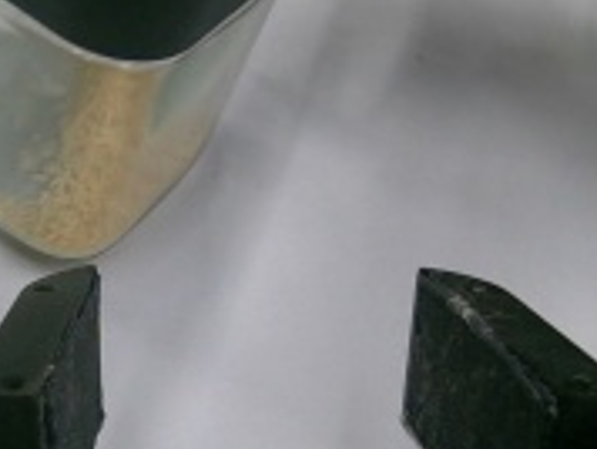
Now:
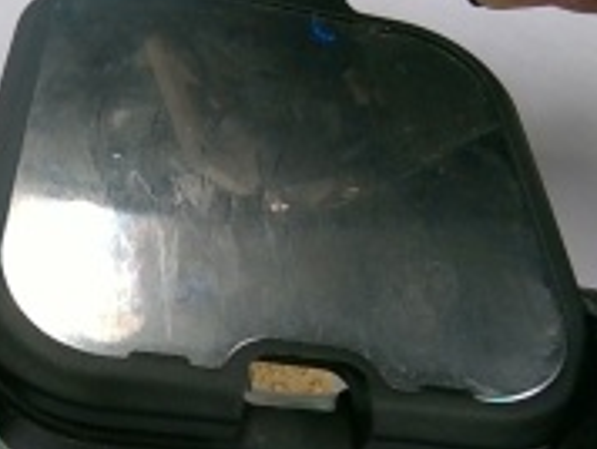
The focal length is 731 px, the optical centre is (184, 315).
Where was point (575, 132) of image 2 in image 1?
[458, 9]
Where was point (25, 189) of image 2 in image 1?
out of view
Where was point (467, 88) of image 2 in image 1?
out of view
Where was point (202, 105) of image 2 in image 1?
out of view
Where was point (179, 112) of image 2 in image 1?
out of view
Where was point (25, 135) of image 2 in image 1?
out of view
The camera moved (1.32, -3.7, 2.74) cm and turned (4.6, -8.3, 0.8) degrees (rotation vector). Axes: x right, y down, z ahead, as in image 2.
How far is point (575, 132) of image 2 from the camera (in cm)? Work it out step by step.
Same point in image 1: (458, 9)
Lens distortion: small
Without the rotation = (458, 9) rotated by (-4.6, 8.3, -0.8) degrees = (571, 53)
Shift in y = 53 - 132 = -79 px
Pixels from centre = 53 - 315 = -262 px
Depth = (focal length * move down - pixels from centre * move ahead) / shift = (731 * (-3.7) - (-262) * 2.74) / (-79) = (-2704.7 - (-717.88)) / (-79) = -1986.82 / (-79) = 25.1 cm
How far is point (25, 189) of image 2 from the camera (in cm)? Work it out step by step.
Same point in image 1: out of view, so can't triangulate
Depth by eye ~ 7.8 cm
